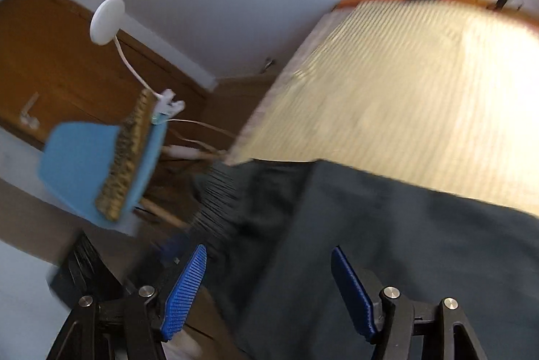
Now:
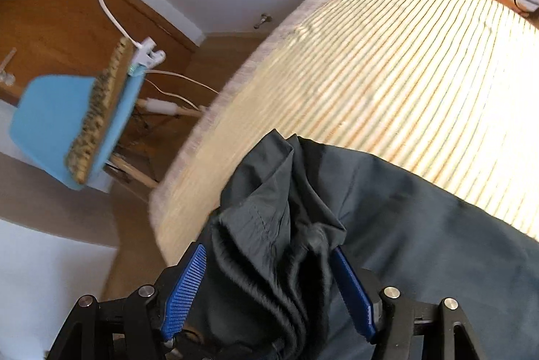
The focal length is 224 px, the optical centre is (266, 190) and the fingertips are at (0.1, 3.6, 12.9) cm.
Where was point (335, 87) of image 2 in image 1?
[329, 120]
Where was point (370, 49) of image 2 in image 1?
[357, 82]
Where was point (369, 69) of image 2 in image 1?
[356, 99]
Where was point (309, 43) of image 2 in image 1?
[307, 85]
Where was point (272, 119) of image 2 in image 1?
[282, 154]
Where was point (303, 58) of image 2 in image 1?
[303, 100]
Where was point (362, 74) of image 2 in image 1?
[350, 104]
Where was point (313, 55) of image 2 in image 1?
[311, 96]
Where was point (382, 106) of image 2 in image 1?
[367, 129]
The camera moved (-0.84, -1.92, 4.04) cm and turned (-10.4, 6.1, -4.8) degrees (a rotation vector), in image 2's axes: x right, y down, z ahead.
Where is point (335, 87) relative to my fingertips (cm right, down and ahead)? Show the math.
Match in image 1: (329, 120)
Lens distortion: too large to triangulate
Estimated depth ≈ 18.2 cm
Right of the camera ≈ 6.3 cm
Down from the camera ≈ -9.4 cm
From the fingertips = (right, down, depth) - fingertips = (6.3, -9.4, 18.2) - (0.1, 3.6, 12.9) = (6.2, -13.0, 5.3) cm
Is that point where the fingertips would close? no
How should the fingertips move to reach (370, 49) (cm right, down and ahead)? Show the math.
Match in image 1: (357, 82)
Lens distortion: too large to triangulate
Estimated depth ≈ 17.2 cm
Right of the camera ≈ 10.3 cm
Down from the camera ≈ -13.9 cm
From the fingertips = (right, down, depth) - fingertips = (10.3, -13.9, 17.2) - (0.1, 3.6, 12.9) = (10.2, -17.5, 4.3) cm
Is that point where the fingertips would close? no
